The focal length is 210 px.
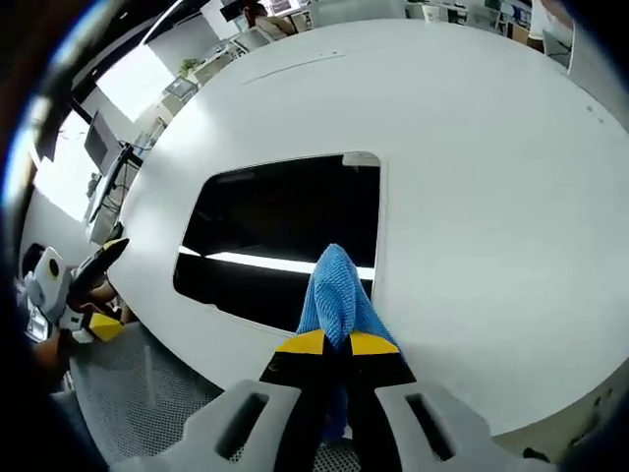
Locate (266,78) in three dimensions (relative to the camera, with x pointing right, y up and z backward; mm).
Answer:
(-133, 364, -351)

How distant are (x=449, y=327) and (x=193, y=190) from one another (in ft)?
1.100

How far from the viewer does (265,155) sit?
0.725 ft

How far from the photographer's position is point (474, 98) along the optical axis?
17.7 centimetres

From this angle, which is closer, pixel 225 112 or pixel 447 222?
pixel 447 222

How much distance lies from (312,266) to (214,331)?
4.55 inches

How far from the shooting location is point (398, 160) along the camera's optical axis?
169mm

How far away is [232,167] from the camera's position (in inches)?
9.22

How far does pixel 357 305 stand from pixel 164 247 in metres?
0.277

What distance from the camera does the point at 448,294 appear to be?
0.119 meters

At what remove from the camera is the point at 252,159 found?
0.227m

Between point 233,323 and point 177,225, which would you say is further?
point 177,225

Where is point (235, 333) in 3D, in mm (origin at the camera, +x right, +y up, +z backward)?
(-78, -83, -153)

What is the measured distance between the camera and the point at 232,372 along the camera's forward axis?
0.140 meters

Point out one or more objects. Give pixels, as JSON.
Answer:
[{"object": "mirror", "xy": [265, 231]}]

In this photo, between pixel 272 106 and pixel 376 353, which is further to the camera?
pixel 272 106

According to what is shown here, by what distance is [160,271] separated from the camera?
0.704ft

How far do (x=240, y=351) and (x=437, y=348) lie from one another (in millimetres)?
154
